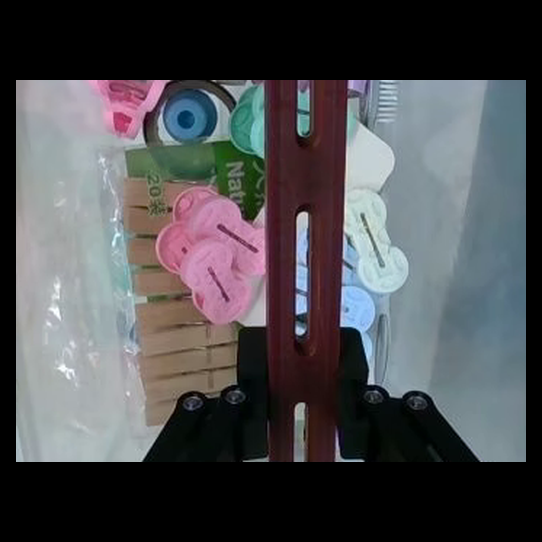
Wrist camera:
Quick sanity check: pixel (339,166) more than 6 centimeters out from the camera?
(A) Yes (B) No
A

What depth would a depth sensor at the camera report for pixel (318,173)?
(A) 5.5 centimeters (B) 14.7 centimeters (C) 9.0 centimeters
B

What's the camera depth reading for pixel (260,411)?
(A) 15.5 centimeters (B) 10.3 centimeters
A

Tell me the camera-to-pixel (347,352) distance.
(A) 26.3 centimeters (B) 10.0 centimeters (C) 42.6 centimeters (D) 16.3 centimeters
D

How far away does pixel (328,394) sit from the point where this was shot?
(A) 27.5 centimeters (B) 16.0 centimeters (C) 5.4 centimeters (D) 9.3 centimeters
B

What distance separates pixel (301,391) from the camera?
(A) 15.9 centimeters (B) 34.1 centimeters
A

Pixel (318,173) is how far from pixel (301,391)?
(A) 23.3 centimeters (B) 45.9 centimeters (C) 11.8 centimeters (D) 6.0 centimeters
D

